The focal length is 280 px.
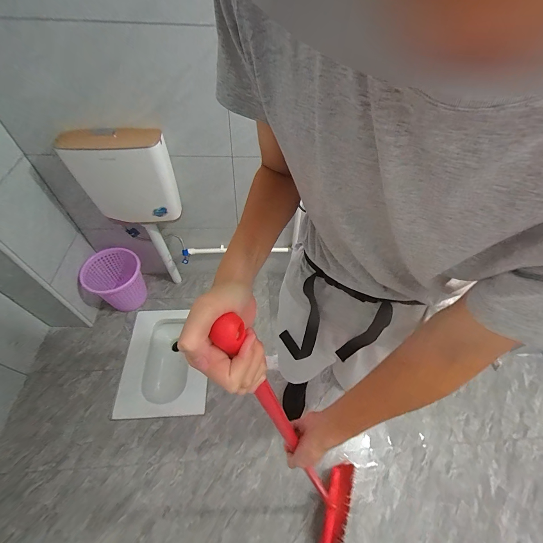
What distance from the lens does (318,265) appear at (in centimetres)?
46.0

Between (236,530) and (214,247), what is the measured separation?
1.214 metres

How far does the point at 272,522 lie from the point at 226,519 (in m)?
0.179

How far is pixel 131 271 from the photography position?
1.459 m

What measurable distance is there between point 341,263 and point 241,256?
0.504ft

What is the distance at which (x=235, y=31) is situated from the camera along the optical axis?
252mm

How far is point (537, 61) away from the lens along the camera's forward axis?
0.142m

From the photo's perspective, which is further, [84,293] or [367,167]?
[84,293]

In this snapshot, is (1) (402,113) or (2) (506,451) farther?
(2) (506,451)

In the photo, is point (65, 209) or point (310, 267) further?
point (65, 209)

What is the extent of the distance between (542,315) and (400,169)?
16.4cm

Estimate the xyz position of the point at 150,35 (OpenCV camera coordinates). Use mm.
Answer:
(-352, -686, 806)

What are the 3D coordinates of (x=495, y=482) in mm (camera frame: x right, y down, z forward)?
(932, 878, 1154)

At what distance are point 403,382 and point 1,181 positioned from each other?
1.285 meters

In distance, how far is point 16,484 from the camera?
1.080 meters

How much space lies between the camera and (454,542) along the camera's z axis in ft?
3.405

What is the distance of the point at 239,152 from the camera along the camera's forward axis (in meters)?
1.102

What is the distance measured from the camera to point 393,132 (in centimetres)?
20.0

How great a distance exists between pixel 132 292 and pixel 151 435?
677 millimetres

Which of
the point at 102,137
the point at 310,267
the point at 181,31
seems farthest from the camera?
the point at 102,137

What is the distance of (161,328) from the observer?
1.519 meters

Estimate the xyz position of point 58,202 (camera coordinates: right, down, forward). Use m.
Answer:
(-0.876, -0.283, 1.139)

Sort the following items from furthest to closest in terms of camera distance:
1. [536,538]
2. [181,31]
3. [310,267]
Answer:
[536,538] > [181,31] > [310,267]
